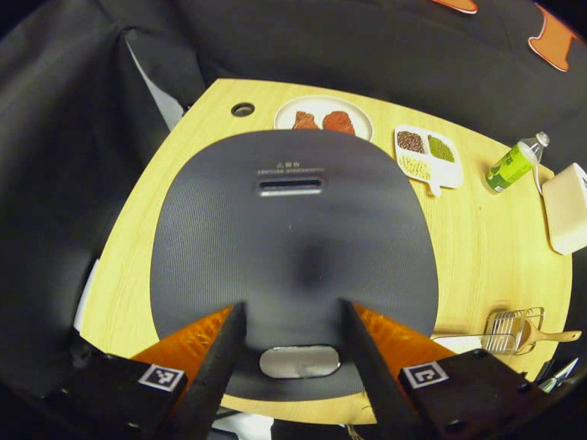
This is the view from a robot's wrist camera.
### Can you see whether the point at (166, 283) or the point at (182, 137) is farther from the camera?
point at (182, 137)

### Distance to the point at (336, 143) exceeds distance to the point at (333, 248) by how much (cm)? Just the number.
3.6

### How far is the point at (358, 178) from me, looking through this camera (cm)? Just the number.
18.0

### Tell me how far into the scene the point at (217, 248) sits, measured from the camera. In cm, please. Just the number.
15.7

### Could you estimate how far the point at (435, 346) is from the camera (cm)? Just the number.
8.4

